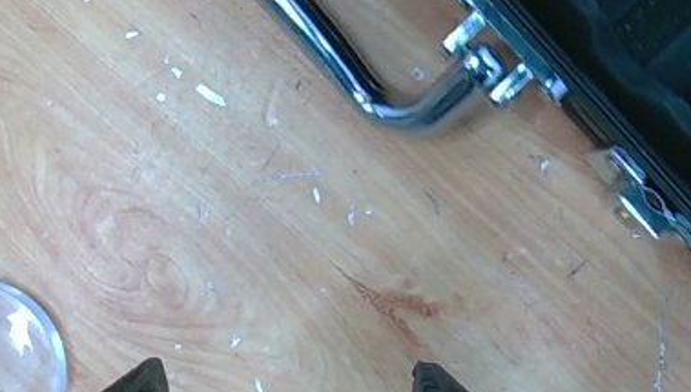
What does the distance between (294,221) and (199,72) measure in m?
0.047

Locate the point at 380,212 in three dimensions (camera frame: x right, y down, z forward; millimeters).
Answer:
(9, 5, 207)

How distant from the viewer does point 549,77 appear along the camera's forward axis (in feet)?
0.571

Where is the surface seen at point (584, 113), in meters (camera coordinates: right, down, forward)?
(0.053, -0.018, 0.180)

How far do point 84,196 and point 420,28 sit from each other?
0.100 metres

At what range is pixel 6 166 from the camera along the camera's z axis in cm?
21.5

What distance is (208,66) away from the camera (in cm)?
21.0

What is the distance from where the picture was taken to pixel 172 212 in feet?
0.694

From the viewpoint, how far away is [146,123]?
0.212 meters

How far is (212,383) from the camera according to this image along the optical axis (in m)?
0.212

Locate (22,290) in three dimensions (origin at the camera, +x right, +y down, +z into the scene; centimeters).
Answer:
(-9.0, 2.7, 21.5)

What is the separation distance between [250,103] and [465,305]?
0.078m

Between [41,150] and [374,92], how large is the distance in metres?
0.092

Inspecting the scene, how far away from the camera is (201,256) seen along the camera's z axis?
0.693 feet

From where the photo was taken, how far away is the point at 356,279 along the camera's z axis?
0.208 m

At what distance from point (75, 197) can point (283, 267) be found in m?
0.060

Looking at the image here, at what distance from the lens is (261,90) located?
0.209 meters

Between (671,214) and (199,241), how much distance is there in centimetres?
11.7
